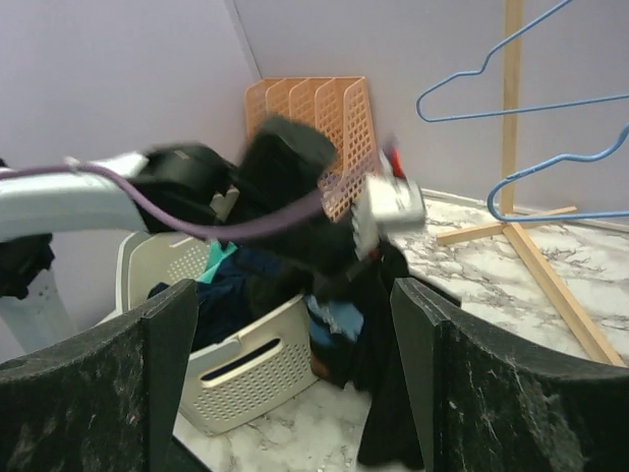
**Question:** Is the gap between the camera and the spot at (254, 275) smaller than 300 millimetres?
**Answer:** no

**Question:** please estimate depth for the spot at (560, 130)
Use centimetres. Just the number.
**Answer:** 71.8

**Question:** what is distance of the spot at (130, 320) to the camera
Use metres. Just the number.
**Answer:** 0.100

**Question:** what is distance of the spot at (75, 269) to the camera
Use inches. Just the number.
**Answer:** 33.5

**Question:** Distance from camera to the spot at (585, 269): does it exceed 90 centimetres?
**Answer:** no

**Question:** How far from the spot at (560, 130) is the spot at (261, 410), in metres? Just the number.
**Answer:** 0.702

